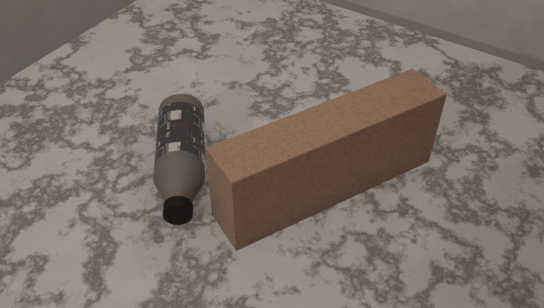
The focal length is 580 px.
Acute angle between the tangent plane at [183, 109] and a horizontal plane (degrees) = 11°
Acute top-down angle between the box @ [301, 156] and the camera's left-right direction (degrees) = 30°
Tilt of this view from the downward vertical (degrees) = 46°
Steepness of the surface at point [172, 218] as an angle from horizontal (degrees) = 90°
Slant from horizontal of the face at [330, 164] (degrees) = 90°
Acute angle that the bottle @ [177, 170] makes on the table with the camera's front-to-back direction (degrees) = 5°
